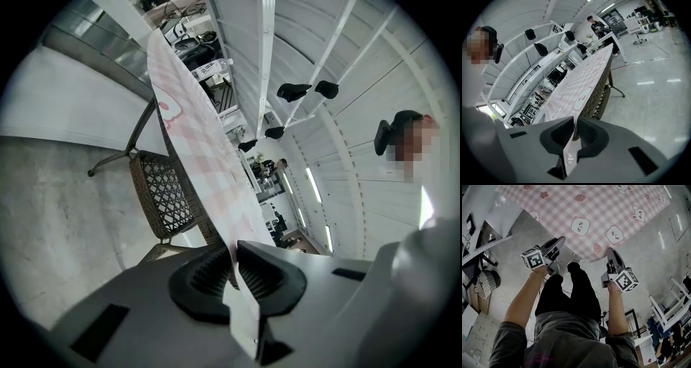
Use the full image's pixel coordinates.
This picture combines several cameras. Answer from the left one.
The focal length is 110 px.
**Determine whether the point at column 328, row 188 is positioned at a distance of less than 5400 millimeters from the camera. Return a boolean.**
True

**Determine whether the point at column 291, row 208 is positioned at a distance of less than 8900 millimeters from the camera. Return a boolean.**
True

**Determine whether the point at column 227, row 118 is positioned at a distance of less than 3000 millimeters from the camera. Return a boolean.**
True

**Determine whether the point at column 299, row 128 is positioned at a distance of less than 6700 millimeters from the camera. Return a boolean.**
True

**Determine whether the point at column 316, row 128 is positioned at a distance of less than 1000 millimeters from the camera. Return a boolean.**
False

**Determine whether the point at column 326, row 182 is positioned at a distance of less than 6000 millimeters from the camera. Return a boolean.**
True

